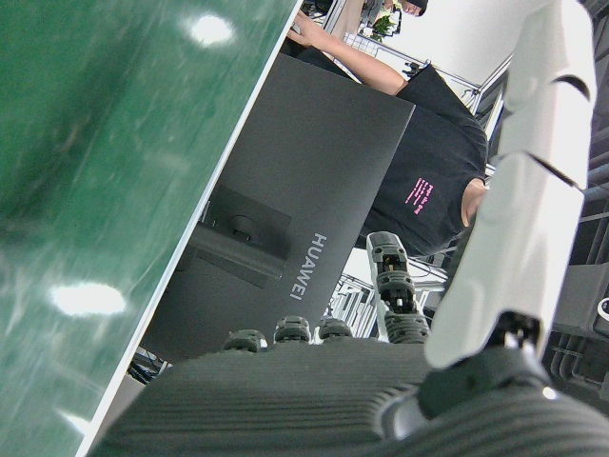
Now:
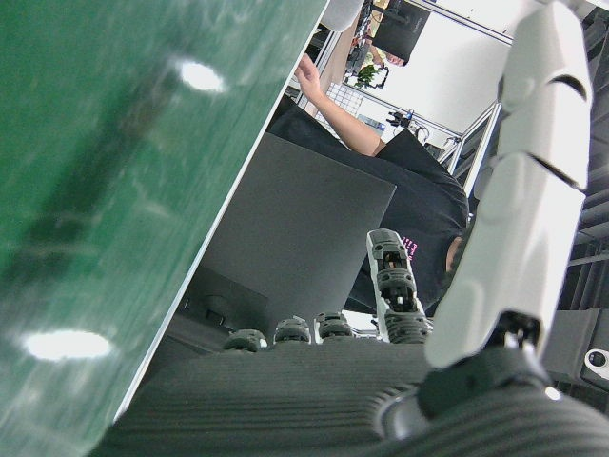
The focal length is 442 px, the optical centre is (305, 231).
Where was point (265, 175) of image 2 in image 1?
[285, 97]
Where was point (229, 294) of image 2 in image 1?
[253, 214]
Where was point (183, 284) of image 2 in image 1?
[223, 151]
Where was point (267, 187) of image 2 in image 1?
[288, 109]
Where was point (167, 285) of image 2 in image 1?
[213, 138]
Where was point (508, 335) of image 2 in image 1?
on the gripper
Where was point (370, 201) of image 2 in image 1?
[388, 120]
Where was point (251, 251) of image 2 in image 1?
[273, 173]
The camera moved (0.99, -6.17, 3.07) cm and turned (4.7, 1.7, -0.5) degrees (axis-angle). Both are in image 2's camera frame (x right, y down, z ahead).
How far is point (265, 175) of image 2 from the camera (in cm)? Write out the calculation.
Same point in image 1: (285, 97)
Lens distortion: small
With the camera's turn undone = (285, 97) rotated by (-4.7, -1.7, 0.5) degrees = (273, 135)
Shift in y = 135 - 175 = -40 px
Pixels from centre = 135 - 231 = -96 px
Depth = (focal length * move down - pixels from centre * move ahead) / shift = (442 * (-6.17) - (-96) * 3.07) / (-40) = (-2727.14 - (-294.72)) / (-40) = -2432.42 / (-40) = 60.8 cm
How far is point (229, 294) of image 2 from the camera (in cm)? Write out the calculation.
Same point in image 1: (253, 214)
Lens distortion: small
With the camera's turn undone = (253, 214) rotated by (-4.7, -1.7, 0.5) degrees = (240, 250)
Shift in y = 250 - 294 = -44 px
Pixels from centre = 250 - 231 = 19 px
Depth = (focal length * move down - pixels from centre * move ahead) / shift = (442 * (-6.17) - 19 * 3.07) / (-44) = (-2727.14 - 58.33) / (-44) = -2785.47 / (-44) = 63.3 cm
